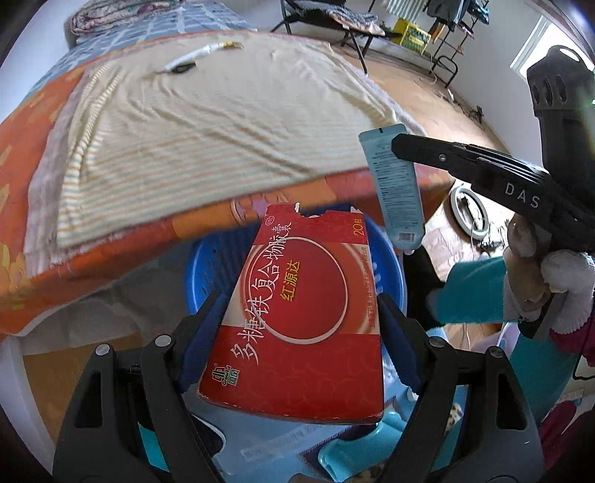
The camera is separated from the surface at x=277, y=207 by 169 mm.
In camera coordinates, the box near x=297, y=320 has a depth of 98 mm.
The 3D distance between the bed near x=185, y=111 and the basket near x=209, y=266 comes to 199 mm.
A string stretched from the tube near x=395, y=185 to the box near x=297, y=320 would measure 128 mm.
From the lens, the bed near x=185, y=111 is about 228 mm away.
